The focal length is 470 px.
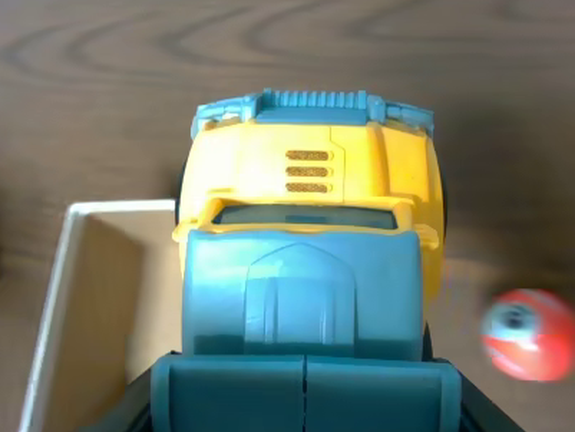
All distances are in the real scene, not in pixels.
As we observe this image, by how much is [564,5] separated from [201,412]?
476 millimetres

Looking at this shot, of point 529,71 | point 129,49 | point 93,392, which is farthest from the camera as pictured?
point 129,49

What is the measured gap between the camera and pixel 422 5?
1.434 ft

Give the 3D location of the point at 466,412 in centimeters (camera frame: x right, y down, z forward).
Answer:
(2.9, 3.2, 7.3)

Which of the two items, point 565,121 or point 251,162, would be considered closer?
point 251,162

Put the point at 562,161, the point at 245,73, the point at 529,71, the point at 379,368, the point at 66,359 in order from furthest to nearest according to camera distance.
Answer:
the point at 245,73 > the point at 529,71 > the point at 562,161 > the point at 66,359 > the point at 379,368

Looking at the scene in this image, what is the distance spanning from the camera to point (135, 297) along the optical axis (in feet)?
1.294

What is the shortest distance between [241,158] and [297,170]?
0.011 metres

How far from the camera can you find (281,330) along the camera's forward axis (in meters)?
0.077

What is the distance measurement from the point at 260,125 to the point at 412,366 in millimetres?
53

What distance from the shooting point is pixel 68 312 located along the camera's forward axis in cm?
30.8

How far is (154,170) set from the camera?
438mm

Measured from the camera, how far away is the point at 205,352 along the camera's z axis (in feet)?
0.261

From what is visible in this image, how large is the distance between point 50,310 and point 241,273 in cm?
26.1

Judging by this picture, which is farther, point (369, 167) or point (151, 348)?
point (151, 348)

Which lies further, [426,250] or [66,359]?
[66,359]

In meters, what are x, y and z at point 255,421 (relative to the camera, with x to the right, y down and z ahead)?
(-0.005, 0.033, 0.073)

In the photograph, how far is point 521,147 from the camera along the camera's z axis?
0.372 metres

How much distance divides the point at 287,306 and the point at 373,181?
2.8 cm

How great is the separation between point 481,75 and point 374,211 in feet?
1.216

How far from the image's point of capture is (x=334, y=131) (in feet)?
0.299

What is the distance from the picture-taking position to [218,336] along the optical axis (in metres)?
0.079

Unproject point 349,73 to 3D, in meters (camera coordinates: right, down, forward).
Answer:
(0.057, -0.131, 0.429)
